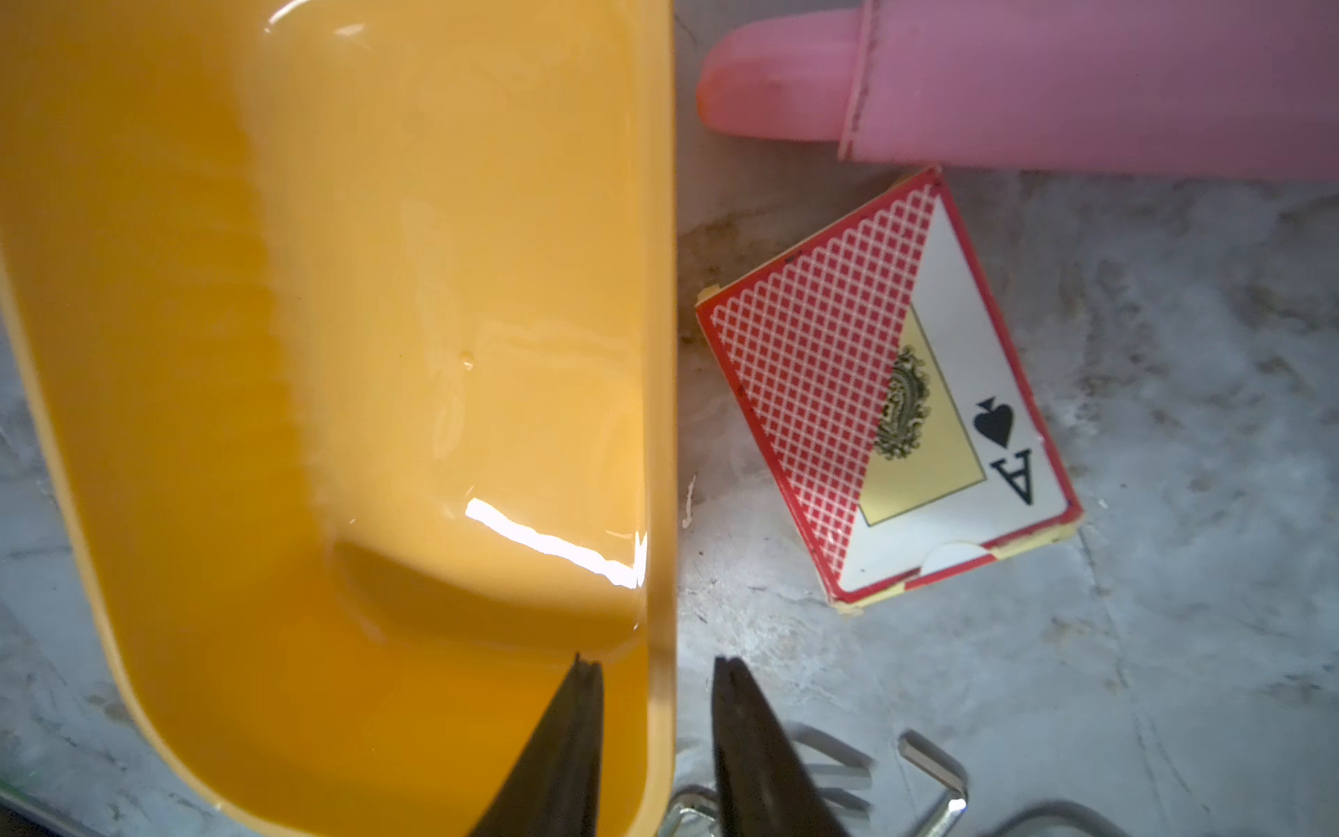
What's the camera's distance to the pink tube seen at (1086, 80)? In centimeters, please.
That's 9.5 centimeters.
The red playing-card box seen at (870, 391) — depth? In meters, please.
About 0.123 meters from the camera.
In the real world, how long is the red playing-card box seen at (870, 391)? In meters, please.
0.093 meters or so.
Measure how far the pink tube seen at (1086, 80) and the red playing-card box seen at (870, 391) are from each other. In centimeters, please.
Close to 7.2 centimeters.
